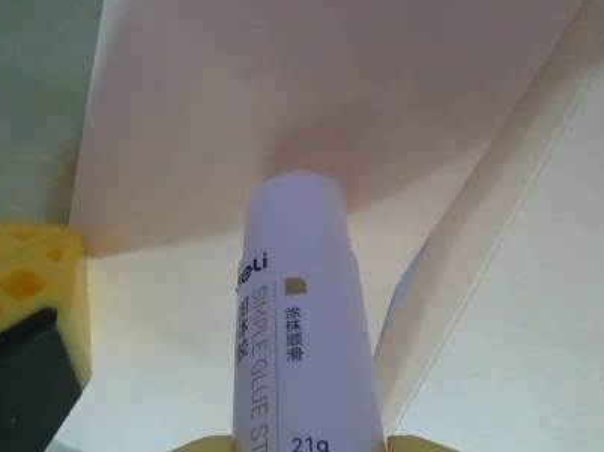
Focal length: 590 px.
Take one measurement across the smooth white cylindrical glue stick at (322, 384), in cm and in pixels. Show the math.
Actual size ≈ 2.2 cm
Edges: (235, 384), (373, 384)
Size in the image = 373 − 235 = 138 px
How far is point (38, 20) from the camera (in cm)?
14.3
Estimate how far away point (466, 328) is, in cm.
18.0
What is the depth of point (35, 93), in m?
0.151
